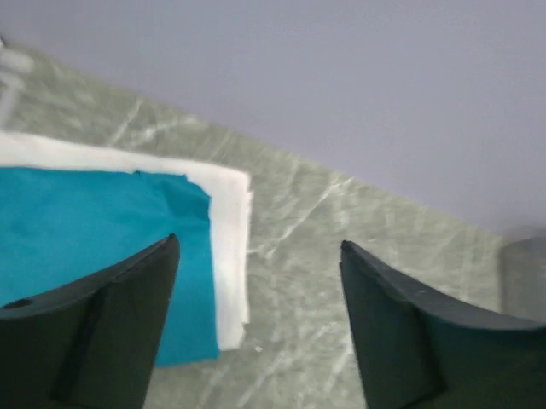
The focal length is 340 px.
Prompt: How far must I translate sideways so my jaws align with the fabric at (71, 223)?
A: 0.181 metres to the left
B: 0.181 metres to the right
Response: A

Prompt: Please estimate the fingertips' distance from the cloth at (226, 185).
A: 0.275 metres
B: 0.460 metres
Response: A

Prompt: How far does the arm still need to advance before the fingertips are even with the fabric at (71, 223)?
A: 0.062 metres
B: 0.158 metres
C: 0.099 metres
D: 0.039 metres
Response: C

